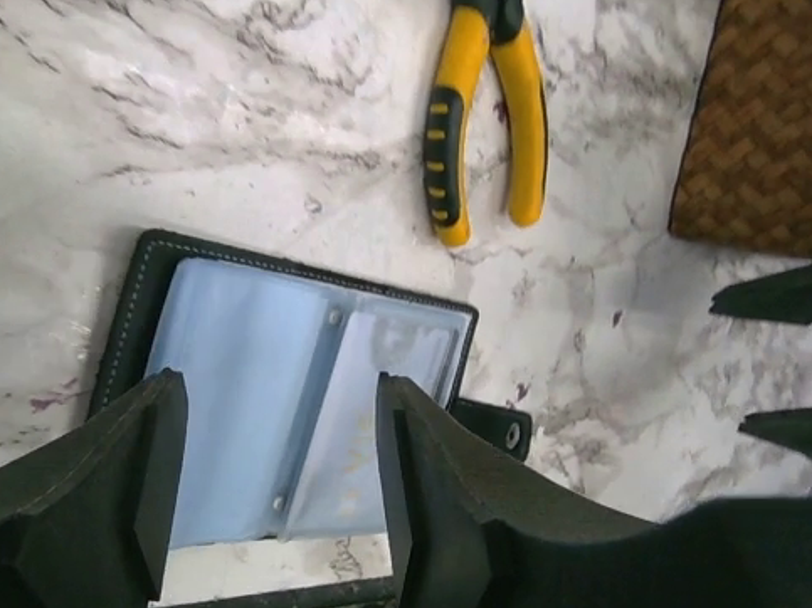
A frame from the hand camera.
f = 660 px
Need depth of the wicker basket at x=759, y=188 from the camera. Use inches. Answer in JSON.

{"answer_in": 12.7}

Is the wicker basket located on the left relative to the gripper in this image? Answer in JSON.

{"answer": false}

